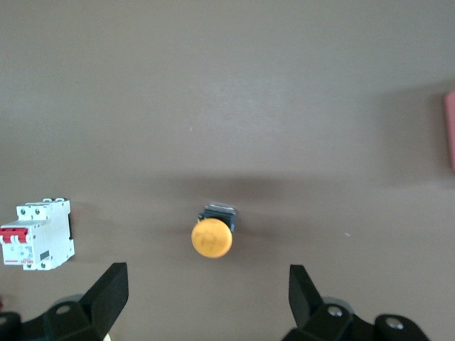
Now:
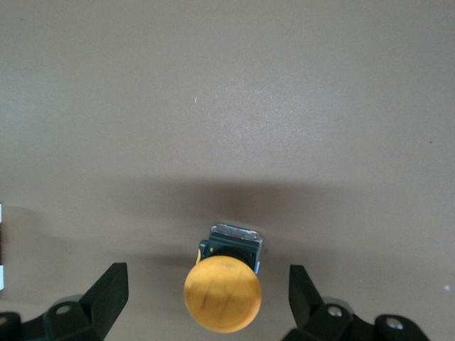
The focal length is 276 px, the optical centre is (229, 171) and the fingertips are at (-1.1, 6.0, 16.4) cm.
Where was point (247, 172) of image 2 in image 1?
[225, 171]
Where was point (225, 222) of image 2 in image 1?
[213, 203]
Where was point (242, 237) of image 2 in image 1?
[224, 211]
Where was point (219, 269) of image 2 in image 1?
[209, 225]
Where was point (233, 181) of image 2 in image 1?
[217, 177]
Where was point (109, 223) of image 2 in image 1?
[140, 208]
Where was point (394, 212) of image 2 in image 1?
[316, 192]
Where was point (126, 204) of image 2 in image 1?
[150, 195]
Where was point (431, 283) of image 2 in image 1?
[338, 233]
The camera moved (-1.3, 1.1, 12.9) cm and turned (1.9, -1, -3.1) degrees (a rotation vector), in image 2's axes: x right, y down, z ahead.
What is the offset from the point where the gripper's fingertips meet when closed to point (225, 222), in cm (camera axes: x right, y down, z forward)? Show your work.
In image 1: (213, 203)
Lens distortion: small, but the parallax is too slight for a reliable depth
Depth by eye ≈ 21.0 cm
Right of the camera = (x − centre x) × depth / focal length = (225 − 229) × 21.0 / 276 = -0.3 cm
Down from the camera = (y − centre y) × depth / focal length = (222 − 171) × 21.0 / 276 = 3.9 cm
From the fingertips = (right, down, depth) − fingertips = (-0.3, 3.9, 21.0) − (-1.1, 6.0, 16.4) = (0.8, -2.1, 4.6) cm
Would the fingertips close on that exact spot? no
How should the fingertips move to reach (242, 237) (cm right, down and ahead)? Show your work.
In image 1: (224, 211)
Lens distortion: small
With the camera's turn undone = (224, 211) rotated by (-1.9, 1, 3.1) degrees = (226, 220)
Parallax in y = 220 − 237 = -17 px
Pixels from centre = 220 − 171 = 49 px
Depth = (focal length × move down − pixels from centre × move ahead) / parallax = (276 × 1.1 − 49 × 12.9) / (-17) = (303.6 − 632.1) / (-17) = -328.5 / (-17) = 19.3 cm
Right of the camera = (x − centre x) × depth / focal length = (242 − 229) × 19.3 / 276 = 0.9 cm
Down from the camera = (y − centre y) × depth / focal length = (237 − 171) × 19.3 / 276 = 4.6 cm
From the fingertips = (right, down, depth) − fingertips = (0.9, 4.6, 19.3) − (-1.1, 6.0, 16.4) = (2.0, -1.4, 2.9) cm
Would the fingertips close on that exact spot? no
